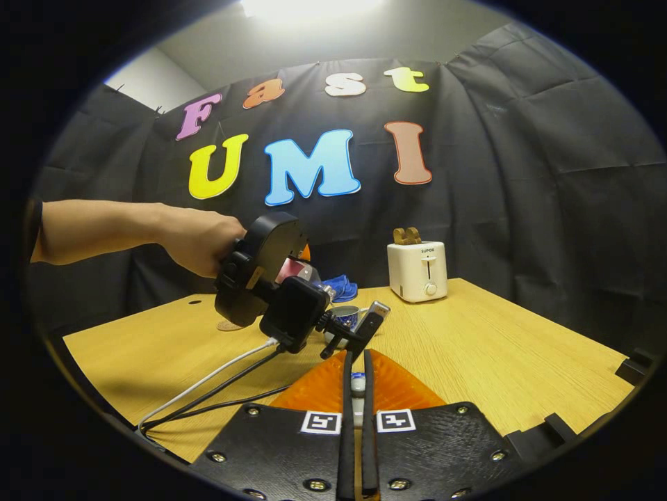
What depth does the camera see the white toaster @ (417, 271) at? 50.9 centimetres.
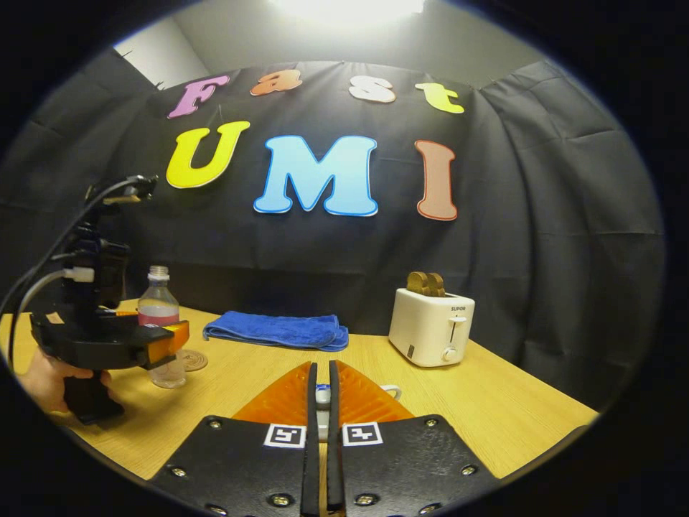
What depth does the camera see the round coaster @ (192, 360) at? 31.1 centimetres.
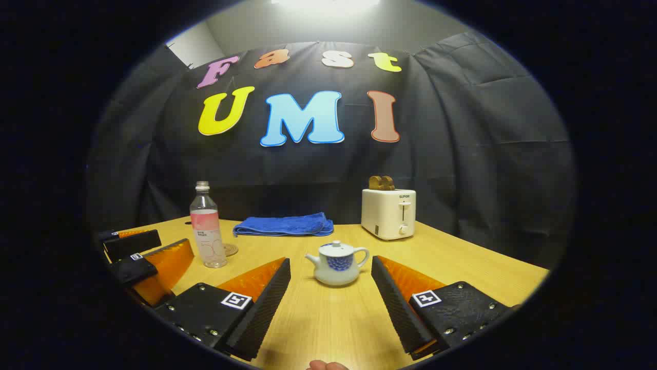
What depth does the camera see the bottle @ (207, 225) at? 23.9 centimetres.
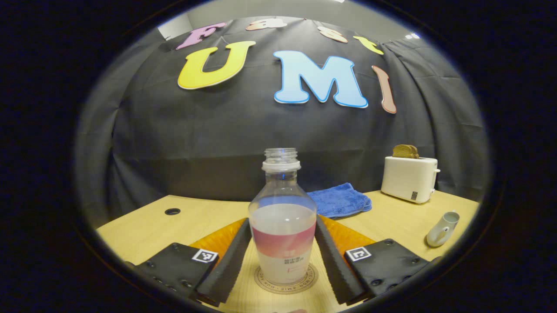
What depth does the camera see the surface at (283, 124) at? 43.4 centimetres.
